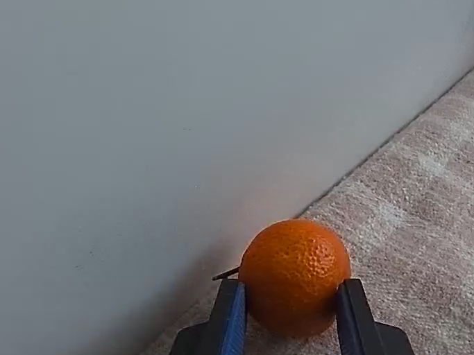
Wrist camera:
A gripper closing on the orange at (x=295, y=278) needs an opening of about 0.029 meters.
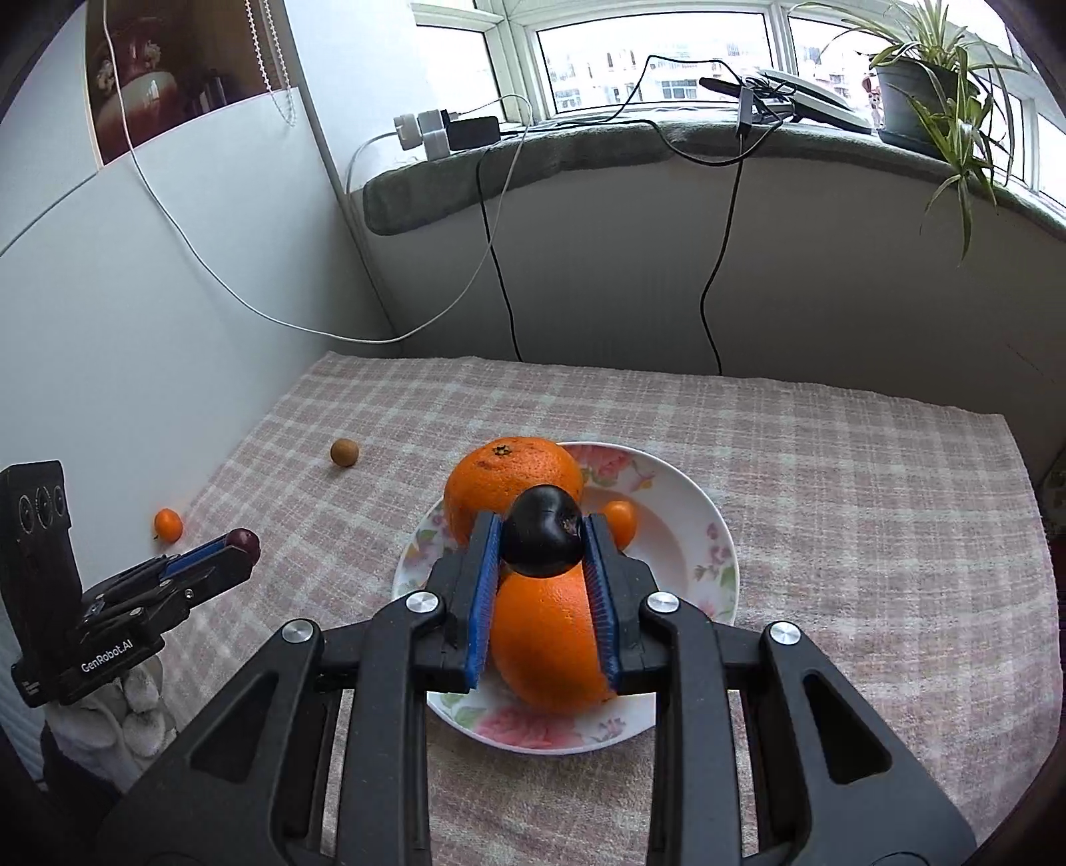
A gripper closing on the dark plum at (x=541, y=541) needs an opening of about 0.022 meters.
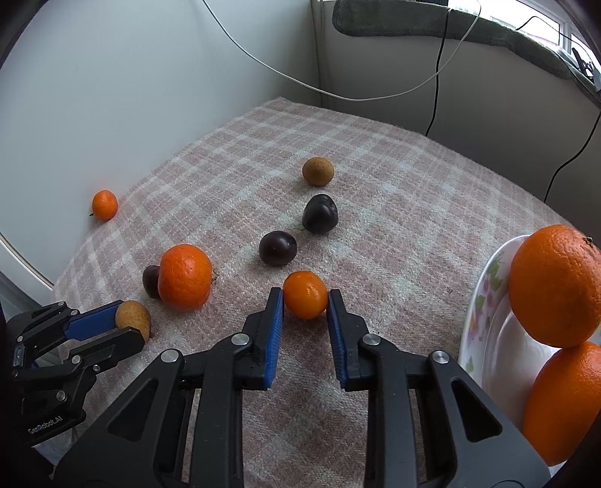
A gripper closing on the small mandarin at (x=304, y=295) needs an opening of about 0.023 meters.
